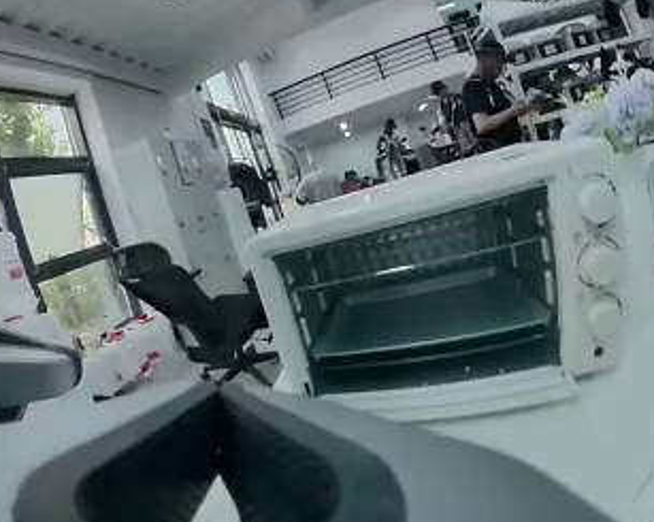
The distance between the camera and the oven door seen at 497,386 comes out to 381 millimeters.
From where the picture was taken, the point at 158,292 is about 1357 millimeters away.
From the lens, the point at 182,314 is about 1453 millimeters away.
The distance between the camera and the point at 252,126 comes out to 4653 millimeters.
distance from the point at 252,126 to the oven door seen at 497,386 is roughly 4995 millimeters
